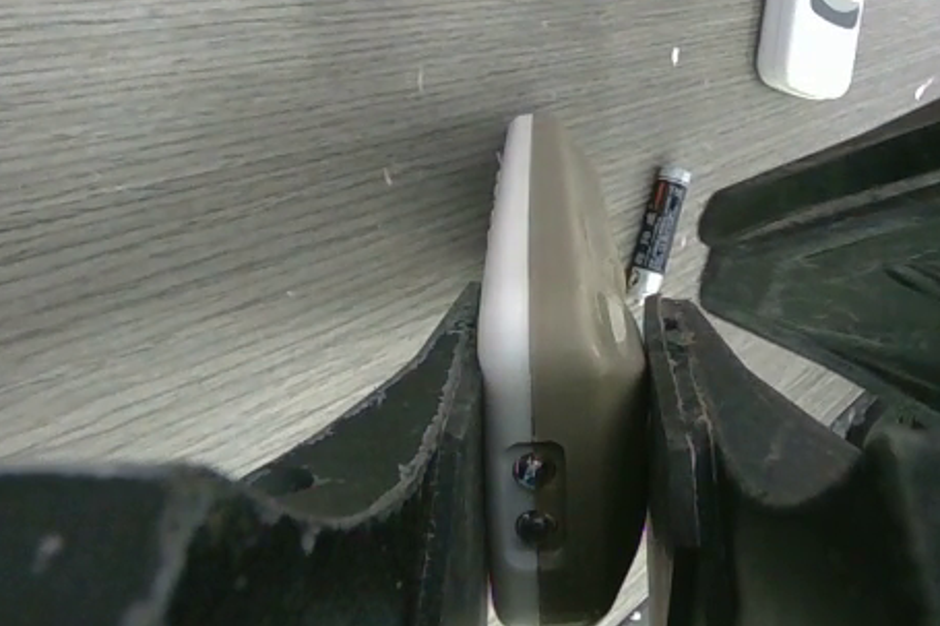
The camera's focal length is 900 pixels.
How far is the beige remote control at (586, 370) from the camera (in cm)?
10.9
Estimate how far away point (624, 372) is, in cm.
10.8
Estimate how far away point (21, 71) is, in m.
0.138
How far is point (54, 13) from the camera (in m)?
0.140
